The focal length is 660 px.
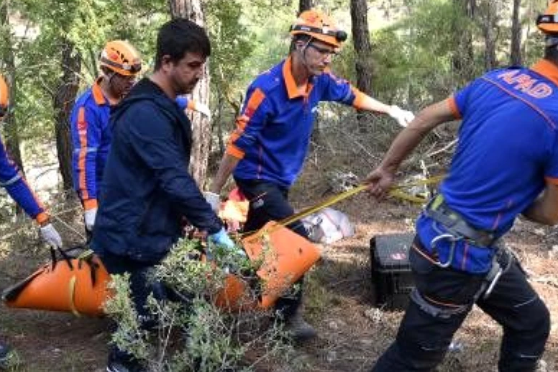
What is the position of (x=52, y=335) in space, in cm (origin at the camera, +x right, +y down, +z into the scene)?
(-164, 108, 470)

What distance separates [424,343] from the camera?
308cm

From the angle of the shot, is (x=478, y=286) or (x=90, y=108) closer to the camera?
(x=478, y=286)

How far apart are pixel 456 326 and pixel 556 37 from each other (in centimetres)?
135

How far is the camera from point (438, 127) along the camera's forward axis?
354 inches

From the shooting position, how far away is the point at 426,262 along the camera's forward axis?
3008 mm

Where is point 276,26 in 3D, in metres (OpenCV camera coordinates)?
(-0.08, -4.81, 19.68)

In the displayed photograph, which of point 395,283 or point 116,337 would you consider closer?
point 116,337

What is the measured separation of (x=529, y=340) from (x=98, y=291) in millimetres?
2519

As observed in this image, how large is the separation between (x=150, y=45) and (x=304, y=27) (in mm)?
4964

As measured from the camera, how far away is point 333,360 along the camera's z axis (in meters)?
4.14

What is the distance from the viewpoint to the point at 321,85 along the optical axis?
4.51 meters

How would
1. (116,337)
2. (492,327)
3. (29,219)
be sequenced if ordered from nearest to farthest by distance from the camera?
(116,337)
(492,327)
(29,219)

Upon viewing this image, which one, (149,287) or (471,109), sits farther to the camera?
(149,287)

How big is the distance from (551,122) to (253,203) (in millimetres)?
2195

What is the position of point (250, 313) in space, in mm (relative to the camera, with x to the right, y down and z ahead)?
(-143, 631, 3287)

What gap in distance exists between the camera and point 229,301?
10.9ft

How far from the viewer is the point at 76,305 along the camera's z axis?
4.26 meters

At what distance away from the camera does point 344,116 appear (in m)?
11.6

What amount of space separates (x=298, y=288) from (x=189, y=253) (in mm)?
1092

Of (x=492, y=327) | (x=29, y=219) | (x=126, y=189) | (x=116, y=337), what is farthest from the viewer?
(x=29, y=219)

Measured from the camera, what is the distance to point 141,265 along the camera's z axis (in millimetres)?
3457

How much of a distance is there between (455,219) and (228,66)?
7258 millimetres
